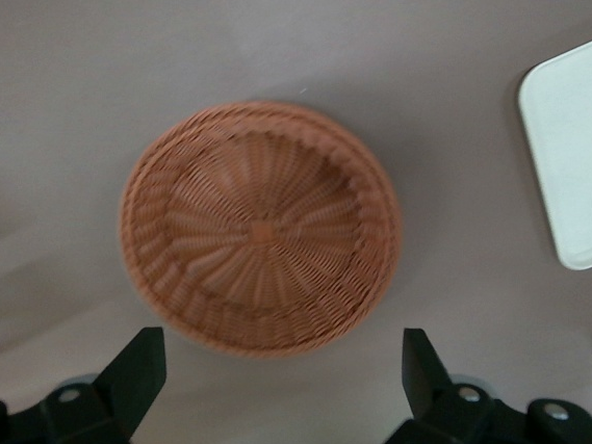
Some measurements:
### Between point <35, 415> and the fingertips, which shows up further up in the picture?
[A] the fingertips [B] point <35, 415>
[A]

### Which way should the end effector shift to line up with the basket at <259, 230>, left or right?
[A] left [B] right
[A]

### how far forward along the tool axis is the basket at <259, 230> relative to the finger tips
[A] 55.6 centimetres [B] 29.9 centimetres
[B]

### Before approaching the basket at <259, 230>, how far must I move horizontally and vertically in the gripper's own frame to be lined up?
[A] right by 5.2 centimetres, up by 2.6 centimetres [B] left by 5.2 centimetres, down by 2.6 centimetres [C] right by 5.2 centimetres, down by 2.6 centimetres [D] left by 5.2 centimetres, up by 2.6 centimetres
[B]

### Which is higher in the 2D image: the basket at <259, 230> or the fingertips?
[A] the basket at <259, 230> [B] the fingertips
[A]

